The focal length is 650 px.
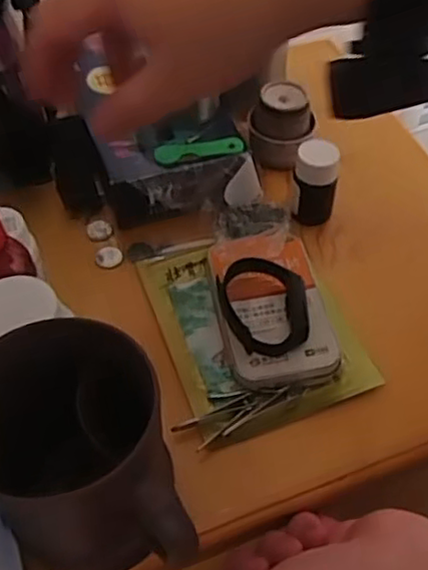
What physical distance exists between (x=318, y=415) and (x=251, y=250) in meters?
0.116

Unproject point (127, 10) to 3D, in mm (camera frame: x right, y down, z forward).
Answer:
(-38, -126, 307)

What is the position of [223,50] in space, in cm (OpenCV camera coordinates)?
(0.5, -11.1, 31.3)

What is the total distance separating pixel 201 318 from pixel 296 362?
0.074 m

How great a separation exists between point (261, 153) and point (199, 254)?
107 millimetres

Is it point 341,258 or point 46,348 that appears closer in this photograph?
point 46,348

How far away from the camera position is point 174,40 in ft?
1.024

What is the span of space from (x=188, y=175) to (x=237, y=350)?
5.42 inches

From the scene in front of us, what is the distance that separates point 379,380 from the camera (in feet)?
1.259

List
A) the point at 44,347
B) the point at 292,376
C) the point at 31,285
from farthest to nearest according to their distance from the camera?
the point at 292,376 > the point at 31,285 > the point at 44,347

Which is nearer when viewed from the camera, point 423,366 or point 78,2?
point 78,2

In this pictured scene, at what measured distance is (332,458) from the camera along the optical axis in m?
0.359

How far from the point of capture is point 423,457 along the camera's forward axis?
0.363 meters

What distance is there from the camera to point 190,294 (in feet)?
1.414

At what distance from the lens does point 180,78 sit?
32.4 cm

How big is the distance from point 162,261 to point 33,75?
15.1cm

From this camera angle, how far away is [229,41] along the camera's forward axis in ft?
1.017

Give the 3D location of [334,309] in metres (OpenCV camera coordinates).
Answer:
(0.080, 0.016, 0.416)

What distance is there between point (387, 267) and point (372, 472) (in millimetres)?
150

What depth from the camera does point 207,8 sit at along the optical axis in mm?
300

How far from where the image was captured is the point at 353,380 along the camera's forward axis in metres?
0.385

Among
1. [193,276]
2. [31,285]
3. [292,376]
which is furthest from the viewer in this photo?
[193,276]

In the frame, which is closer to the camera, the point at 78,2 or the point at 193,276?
the point at 78,2
